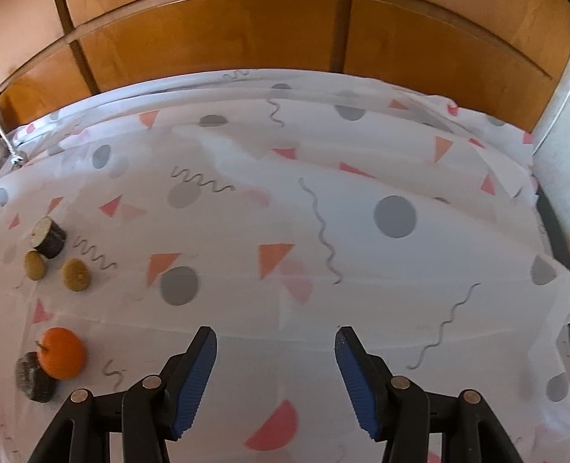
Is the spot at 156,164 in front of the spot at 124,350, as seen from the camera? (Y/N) N
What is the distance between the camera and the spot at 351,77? ~30.0 cm
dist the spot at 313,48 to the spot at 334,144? ~16.6 cm
